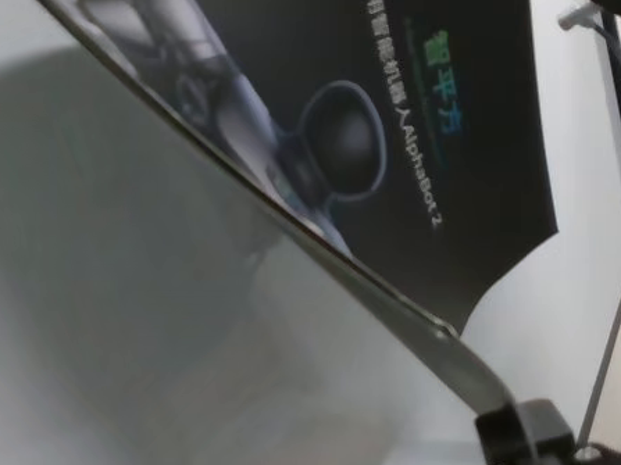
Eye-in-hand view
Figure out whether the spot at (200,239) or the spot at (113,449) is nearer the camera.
the spot at (113,449)

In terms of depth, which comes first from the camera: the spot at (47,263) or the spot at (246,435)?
the spot at (47,263)

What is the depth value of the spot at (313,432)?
15.2 inches

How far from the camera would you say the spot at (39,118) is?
11.0 inches

